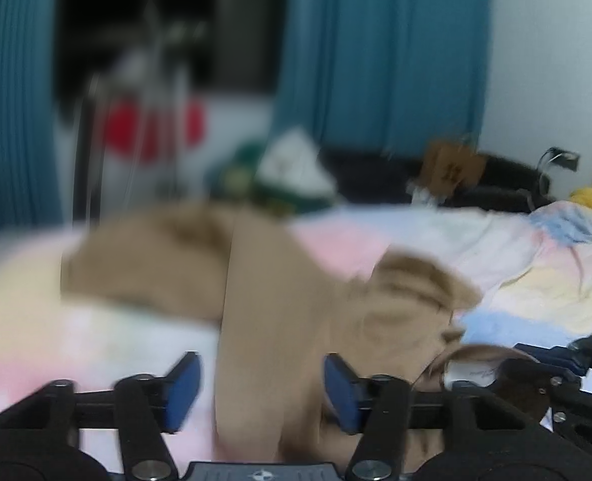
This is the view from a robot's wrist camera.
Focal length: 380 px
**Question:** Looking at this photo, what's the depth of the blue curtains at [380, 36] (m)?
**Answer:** Approximately 1.73 metres.

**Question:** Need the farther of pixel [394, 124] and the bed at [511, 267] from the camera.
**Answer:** Pixel [394, 124] is further.

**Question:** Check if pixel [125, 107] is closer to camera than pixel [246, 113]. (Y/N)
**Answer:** Y

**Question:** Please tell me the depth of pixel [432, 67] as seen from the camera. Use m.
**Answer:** Maybe 1.87 metres.

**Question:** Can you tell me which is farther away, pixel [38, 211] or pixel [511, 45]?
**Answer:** That would be pixel [511, 45].

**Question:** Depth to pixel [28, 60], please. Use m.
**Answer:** Maybe 1.26 metres.

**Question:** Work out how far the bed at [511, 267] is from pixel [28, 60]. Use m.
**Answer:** Approximately 1.95 metres.

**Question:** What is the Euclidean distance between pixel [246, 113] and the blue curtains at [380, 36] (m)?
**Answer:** About 0.82 metres.

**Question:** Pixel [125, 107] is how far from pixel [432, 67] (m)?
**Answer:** Looks like 1.61 metres.

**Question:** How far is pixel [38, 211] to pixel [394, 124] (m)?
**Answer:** Best guess: 1.86 metres.

